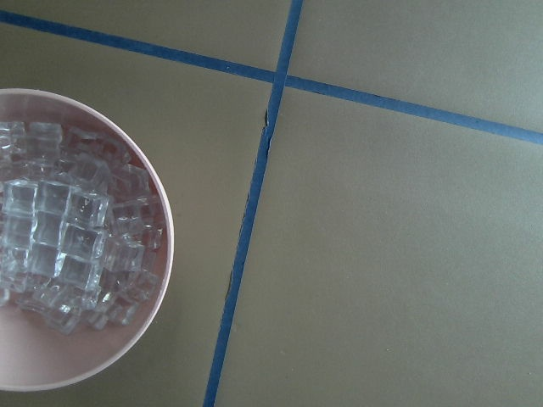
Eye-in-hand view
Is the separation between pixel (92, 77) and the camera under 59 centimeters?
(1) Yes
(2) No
(1) Yes
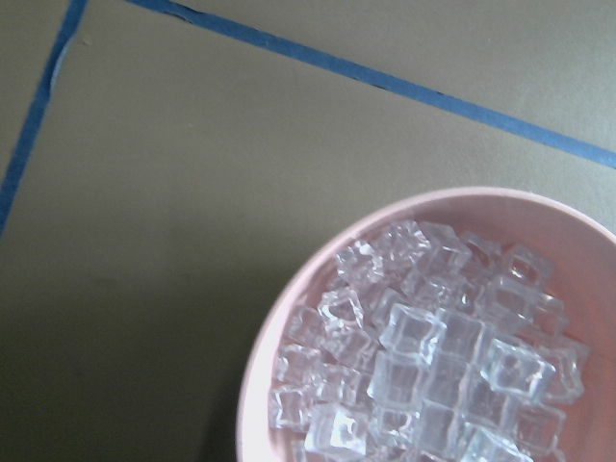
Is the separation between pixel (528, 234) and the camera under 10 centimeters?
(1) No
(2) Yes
(1) No
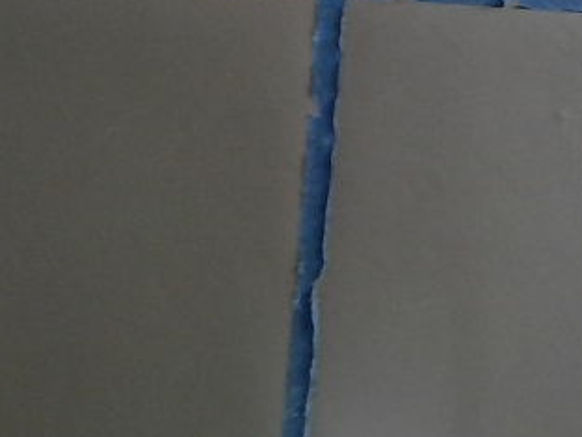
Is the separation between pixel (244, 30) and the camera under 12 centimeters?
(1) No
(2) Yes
(1) No
